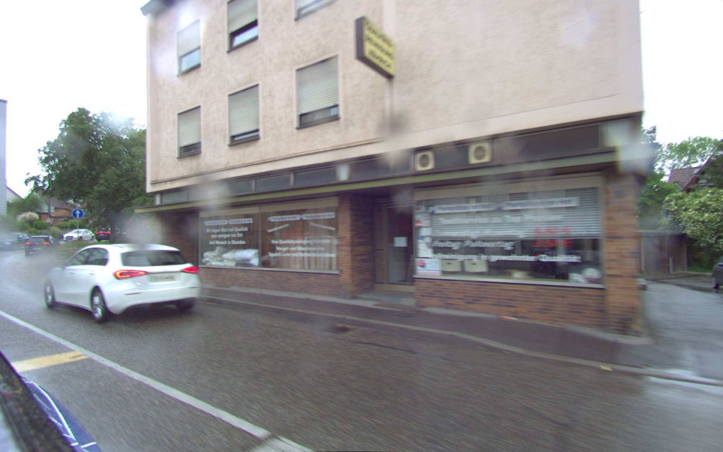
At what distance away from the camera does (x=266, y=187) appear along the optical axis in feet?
34.2

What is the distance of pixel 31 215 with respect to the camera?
5971 cm

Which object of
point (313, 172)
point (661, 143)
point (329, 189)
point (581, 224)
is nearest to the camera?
point (661, 143)

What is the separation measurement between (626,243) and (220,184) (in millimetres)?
9798

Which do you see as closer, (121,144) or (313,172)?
(313,172)

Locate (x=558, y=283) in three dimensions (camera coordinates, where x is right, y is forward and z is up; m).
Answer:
(3.32, 6.15, -0.93)

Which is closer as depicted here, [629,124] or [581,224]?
[629,124]

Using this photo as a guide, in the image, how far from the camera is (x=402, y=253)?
9.98 meters

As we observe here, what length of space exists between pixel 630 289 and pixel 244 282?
889 cm

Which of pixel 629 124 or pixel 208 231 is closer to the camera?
pixel 629 124

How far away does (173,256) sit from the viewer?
21.5 feet

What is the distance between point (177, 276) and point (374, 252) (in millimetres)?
4395

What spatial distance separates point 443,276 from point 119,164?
106 feet

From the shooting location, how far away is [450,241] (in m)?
7.21

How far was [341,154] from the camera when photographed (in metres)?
8.27

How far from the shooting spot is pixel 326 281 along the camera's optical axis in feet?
29.4

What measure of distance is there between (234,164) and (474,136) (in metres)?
6.90

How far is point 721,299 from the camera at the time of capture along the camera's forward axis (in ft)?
29.4

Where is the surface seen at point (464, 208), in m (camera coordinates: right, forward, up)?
(2.07, 7.15, 0.30)

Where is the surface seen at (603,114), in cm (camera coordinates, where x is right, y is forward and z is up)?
(373, 567, 161)

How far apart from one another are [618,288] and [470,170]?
9.24 ft

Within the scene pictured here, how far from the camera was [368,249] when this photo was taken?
8858mm

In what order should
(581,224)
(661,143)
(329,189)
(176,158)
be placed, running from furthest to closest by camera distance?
(176,158), (329,189), (581,224), (661,143)
